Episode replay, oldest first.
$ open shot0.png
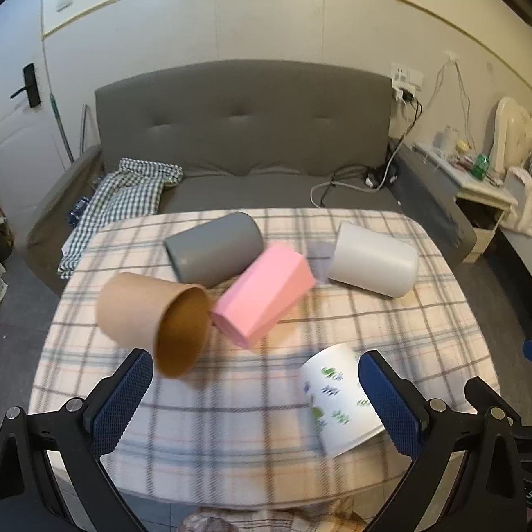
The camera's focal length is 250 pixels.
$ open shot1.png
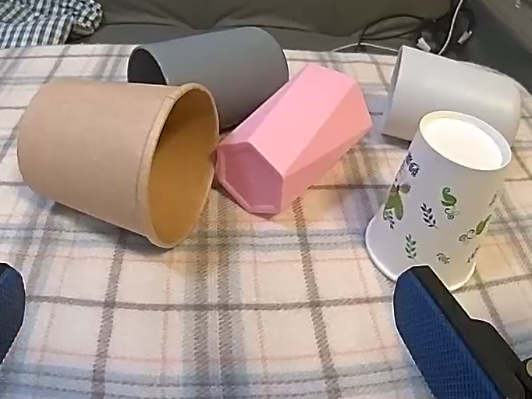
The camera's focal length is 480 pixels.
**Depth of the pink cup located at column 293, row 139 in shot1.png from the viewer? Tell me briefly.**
26.7 cm, roughly.

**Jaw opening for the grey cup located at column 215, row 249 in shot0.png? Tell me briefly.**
Around 6.7 cm, I'd say.

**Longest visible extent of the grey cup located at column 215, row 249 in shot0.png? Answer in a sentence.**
I'd put the grey cup located at column 215, row 249 in shot0.png at 10.3 cm.

